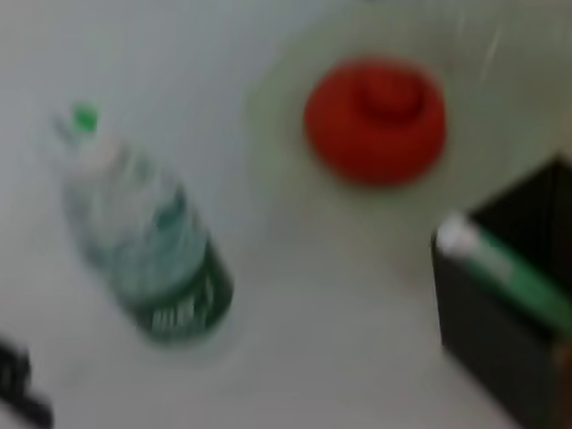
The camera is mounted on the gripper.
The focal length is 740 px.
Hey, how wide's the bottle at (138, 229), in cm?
Around 5.3 cm across.
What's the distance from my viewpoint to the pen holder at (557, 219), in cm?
Looks like 35.5 cm.
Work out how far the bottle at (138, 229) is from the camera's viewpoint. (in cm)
Estimated at 32.4 cm.
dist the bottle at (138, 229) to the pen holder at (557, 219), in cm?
19.7 cm
